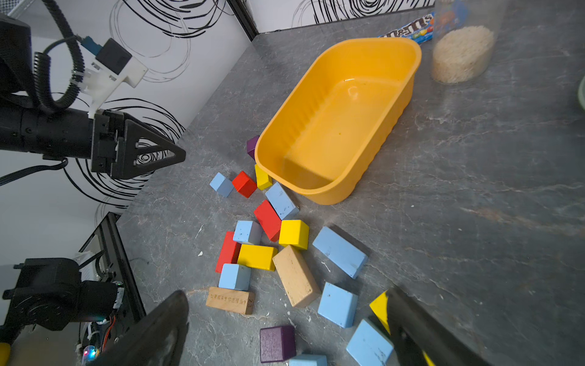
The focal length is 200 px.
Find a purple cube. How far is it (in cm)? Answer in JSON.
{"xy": [277, 338], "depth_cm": 21.7}
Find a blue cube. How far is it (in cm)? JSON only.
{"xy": [338, 304], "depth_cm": 20.5}
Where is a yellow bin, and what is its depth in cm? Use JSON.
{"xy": [324, 136], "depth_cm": 34.8}
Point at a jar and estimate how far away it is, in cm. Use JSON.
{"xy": [468, 20], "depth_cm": 22.3}
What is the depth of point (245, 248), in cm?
30.8
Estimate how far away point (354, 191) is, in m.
0.282
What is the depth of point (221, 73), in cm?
72.0
